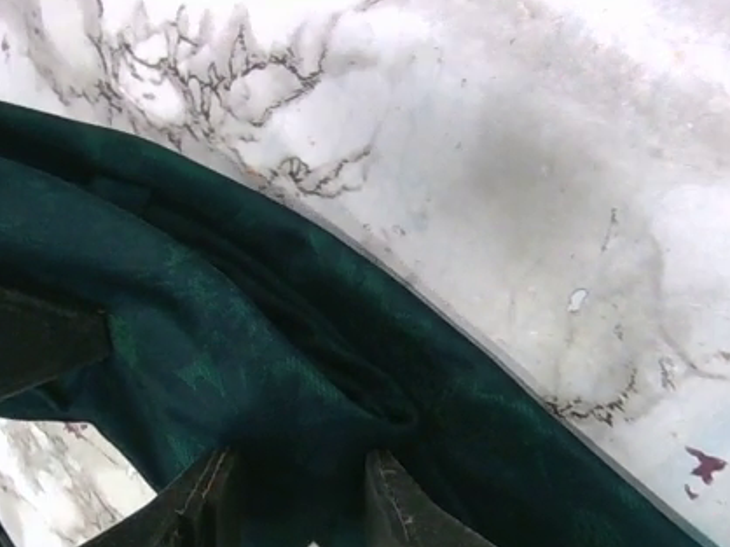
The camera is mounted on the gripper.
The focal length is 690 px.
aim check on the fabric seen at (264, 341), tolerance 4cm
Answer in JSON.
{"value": true}
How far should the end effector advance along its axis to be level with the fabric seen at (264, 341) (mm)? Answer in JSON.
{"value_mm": 20}
